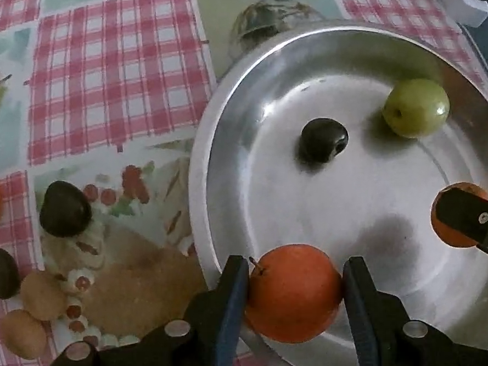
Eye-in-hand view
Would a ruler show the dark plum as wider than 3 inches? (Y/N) N.
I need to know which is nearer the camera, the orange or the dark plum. The orange is closest.
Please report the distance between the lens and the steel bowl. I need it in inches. Approximately 6.8 inches.
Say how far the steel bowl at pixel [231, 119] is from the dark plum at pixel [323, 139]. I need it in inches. Looks like 2.1 inches.
